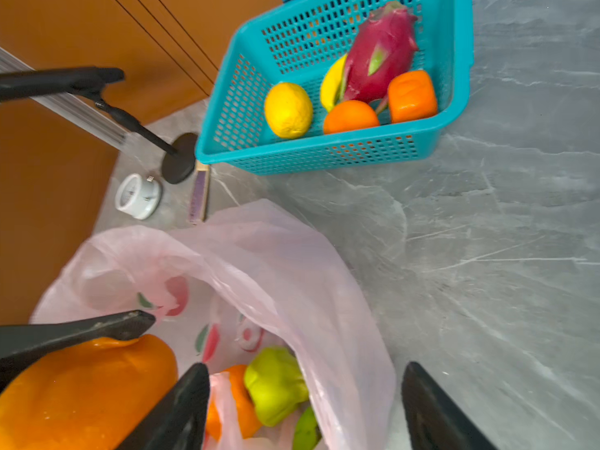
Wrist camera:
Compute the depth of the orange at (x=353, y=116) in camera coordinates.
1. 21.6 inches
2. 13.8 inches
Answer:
2. 13.8 inches
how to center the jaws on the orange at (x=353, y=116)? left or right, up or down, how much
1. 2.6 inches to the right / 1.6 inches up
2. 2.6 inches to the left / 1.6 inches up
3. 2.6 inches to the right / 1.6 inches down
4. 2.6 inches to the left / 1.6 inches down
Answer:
1. 2.6 inches to the right / 1.6 inches up
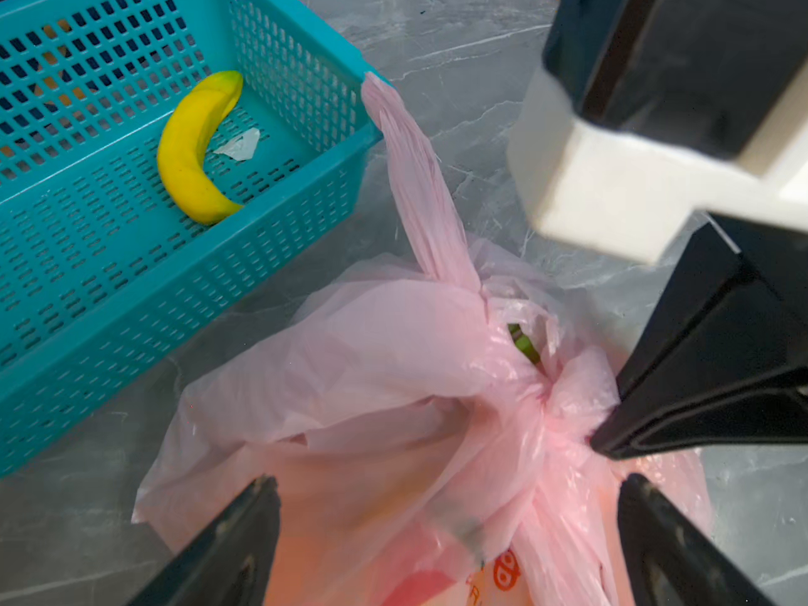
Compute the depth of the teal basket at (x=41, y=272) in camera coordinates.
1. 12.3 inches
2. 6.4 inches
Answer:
1. 12.3 inches
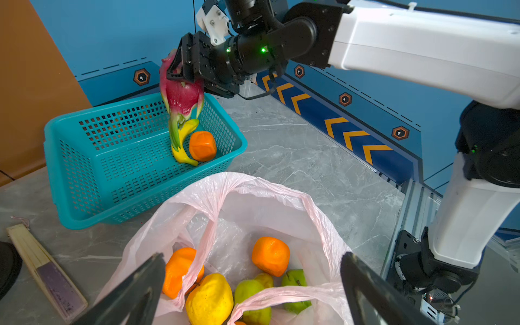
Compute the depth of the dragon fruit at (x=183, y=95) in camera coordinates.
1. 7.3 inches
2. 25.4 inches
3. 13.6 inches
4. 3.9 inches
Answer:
3. 13.6 inches
